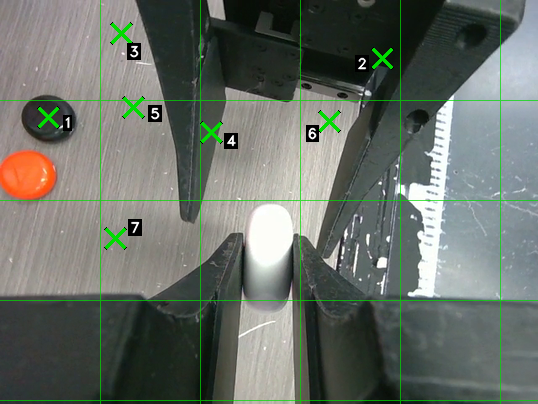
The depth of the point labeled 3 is 37.3 cm.
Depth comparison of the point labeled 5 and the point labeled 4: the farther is the point labeled 5.
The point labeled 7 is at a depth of 34.8 cm.
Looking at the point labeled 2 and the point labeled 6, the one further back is the point labeled 6.
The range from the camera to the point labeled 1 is 33.2 cm.
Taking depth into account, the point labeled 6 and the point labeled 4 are 27.7 cm apart.
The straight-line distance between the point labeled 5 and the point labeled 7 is 14.5 cm.
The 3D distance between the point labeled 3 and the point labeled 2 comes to 35.2 cm.
